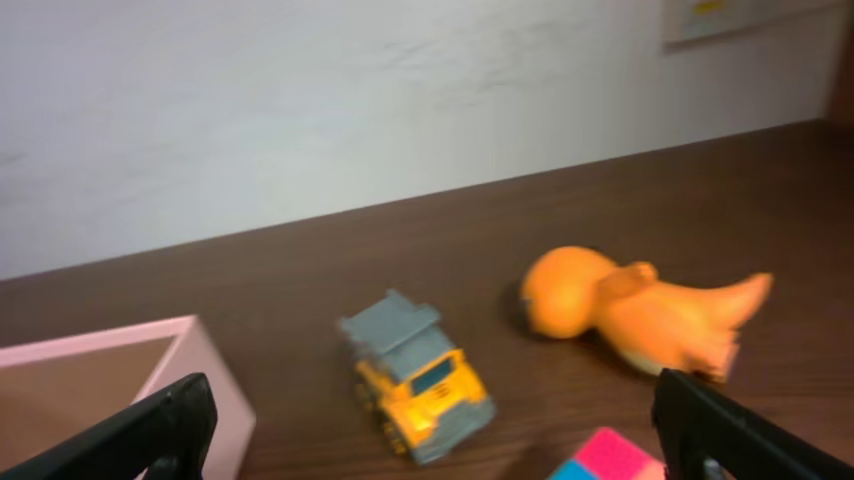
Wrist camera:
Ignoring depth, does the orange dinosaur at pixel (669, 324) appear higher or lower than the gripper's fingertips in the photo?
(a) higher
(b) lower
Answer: a
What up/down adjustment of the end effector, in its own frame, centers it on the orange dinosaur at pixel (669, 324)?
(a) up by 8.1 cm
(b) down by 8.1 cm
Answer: b
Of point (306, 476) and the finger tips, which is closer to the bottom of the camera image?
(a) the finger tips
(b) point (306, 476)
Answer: b
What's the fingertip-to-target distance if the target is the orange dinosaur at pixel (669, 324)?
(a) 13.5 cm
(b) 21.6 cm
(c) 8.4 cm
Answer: b
